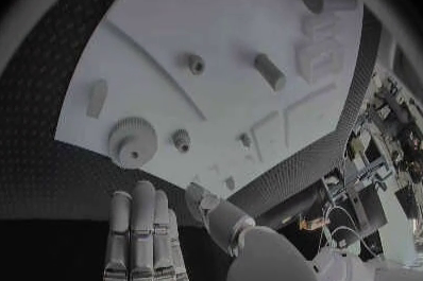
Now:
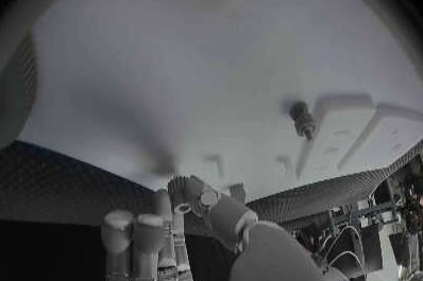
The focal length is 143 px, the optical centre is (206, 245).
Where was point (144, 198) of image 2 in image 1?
[179, 196]
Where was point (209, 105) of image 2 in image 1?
[208, 148]
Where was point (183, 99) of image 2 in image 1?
[199, 149]
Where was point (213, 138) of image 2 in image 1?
[211, 159]
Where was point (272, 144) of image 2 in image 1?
[239, 152]
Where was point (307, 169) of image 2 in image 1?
[266, 156]
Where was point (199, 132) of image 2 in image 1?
[206, 158]
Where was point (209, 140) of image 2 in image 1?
[210, 160]
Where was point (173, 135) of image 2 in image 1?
[196, 161]
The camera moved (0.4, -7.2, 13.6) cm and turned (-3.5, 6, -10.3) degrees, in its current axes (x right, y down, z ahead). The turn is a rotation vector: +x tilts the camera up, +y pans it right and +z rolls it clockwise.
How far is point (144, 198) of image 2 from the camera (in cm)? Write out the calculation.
Same point in image 1: (179, 196)
Lens distortion: too large to triangulate
Depth by eye: about 16.3 cm
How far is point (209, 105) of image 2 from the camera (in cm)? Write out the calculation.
Same point in image 1: (208, 148)
Lens distortion: too large to triangulate
Depth by eye: about 6.8 cm
